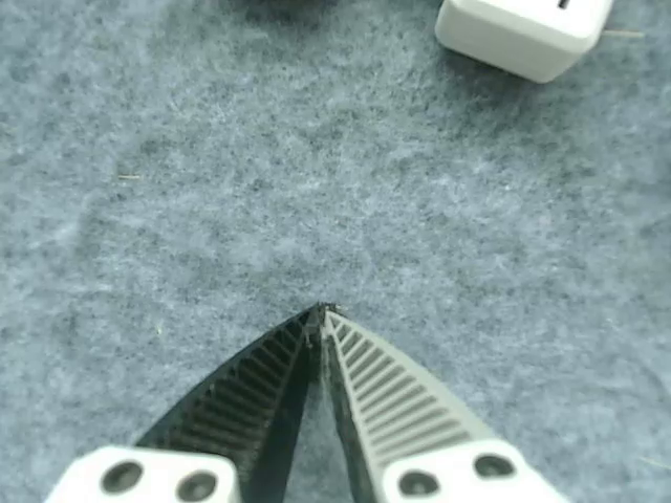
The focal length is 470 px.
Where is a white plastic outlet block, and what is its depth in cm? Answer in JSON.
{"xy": [521, 34], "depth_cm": 9.0}
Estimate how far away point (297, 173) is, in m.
0.12
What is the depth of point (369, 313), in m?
0.12
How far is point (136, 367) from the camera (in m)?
0.13
